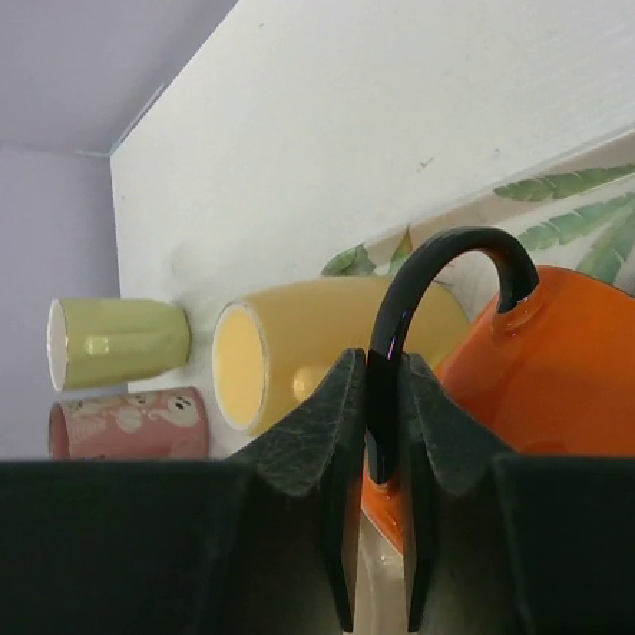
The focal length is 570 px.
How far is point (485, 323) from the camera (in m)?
0.155
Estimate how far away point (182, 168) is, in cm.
56.2
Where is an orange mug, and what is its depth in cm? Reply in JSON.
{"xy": [566, 367], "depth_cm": 13.8}
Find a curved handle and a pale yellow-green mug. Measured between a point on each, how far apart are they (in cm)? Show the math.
Curved handle: at (516, 268), depth ≈ 14.8 cm
Pale yellow-green mug: at (105, 343), depth ≈ 47.9 cm
Offset across the image ≈ 28.3 cm
Depth offset = 47.9 - 14.8 = 33.1 cm
Total distance = √(offset across the image² + depth offset²) = √(28.3² + 33.1²) = 43.5 cm
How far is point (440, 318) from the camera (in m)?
0.262
